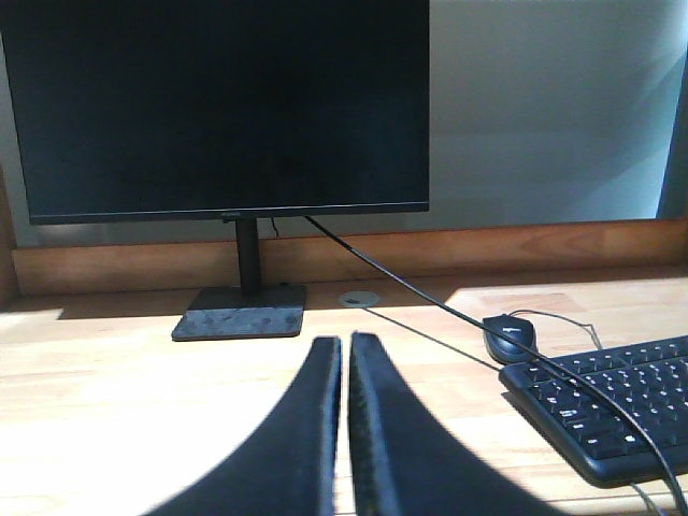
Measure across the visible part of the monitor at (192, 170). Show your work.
Actual size ≈ 52.3 cm
Edges: (22, 170), (428, 170)
Size in the image = 428 - 22 = 406 px
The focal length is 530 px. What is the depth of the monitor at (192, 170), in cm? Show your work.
Distance = focal length · actual size / size in the image = 530 · 52.3 / 406 = 68.3 cm
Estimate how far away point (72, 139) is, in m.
0.68
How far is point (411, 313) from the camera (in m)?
0.77
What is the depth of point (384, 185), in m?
0.70
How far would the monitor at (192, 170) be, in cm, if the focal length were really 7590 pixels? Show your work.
Distance = focal length · actual size / size in the image = 7590 · 52.3 / 406 = 977.7 cm
